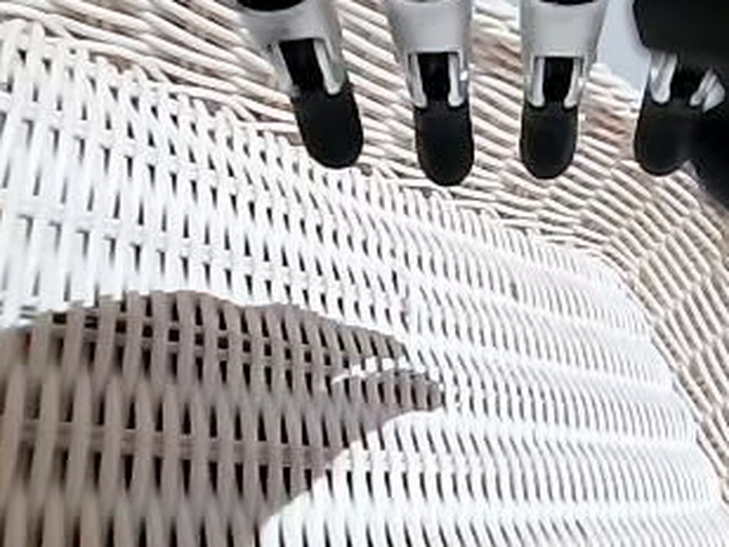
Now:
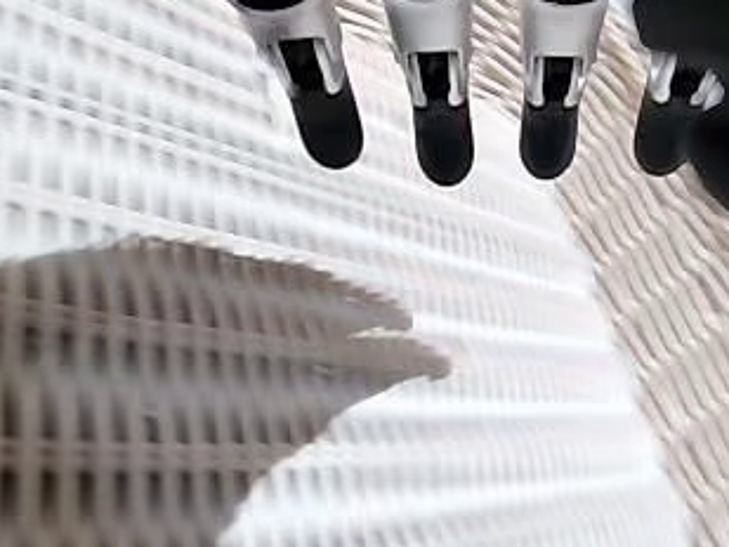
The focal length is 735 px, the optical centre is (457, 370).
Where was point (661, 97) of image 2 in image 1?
on the gripper
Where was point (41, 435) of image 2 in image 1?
out of view
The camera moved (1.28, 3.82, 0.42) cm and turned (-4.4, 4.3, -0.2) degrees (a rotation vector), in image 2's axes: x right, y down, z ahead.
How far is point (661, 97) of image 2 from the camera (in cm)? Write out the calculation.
Same point in image 1: it moves with the camera, so can't triangulate
Depth by eye: about 14.5 cm
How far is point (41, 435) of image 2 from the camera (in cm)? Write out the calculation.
Same point in image 1: out of view, so can't triangulate
Depth by eye: about 12.5 cm
